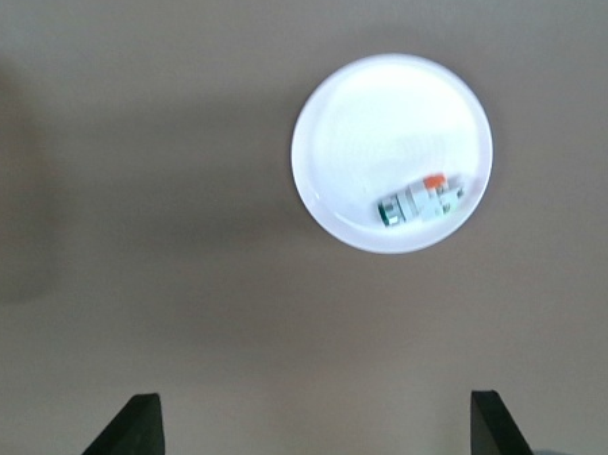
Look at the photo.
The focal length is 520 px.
In this image, is the white plate at <392, 120> narrower than 0.3 m? Answer yes or no. -> yes
Report the depth value at the white plate at <392, 120>. -> about 0.480 m
